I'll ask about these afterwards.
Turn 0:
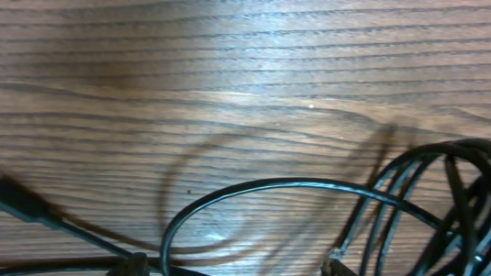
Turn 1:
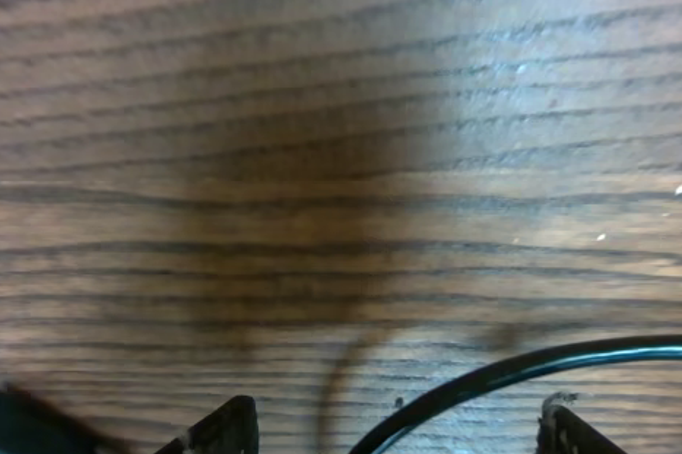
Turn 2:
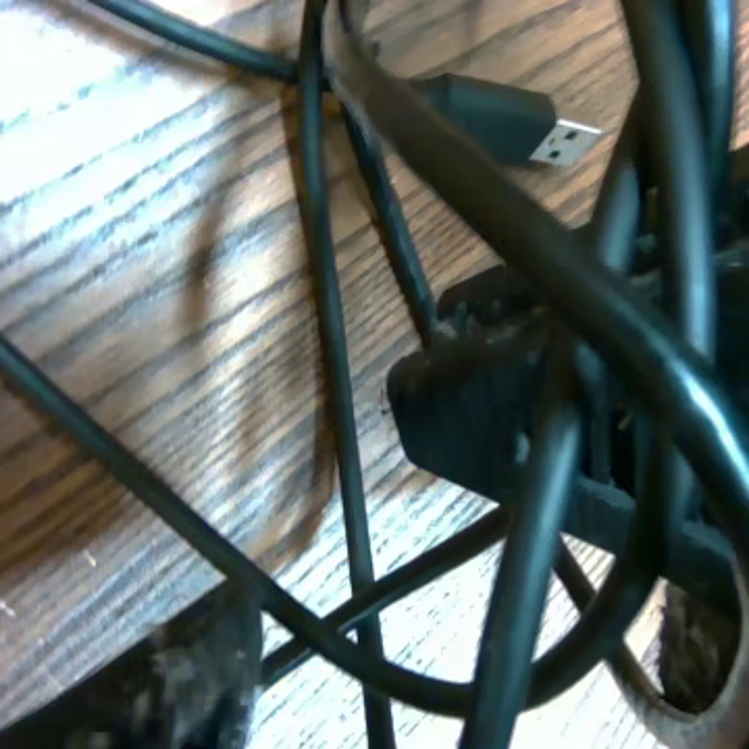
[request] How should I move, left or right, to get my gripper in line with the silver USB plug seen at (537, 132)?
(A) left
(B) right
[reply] (B)
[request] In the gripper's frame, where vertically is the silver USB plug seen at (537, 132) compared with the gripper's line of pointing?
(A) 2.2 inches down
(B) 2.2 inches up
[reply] (B)
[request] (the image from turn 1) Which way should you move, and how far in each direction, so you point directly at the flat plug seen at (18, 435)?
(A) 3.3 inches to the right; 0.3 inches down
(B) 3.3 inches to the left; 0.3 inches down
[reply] (B)
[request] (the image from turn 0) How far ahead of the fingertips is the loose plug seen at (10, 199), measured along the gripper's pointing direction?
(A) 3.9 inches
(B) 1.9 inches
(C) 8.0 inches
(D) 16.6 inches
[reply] (B)
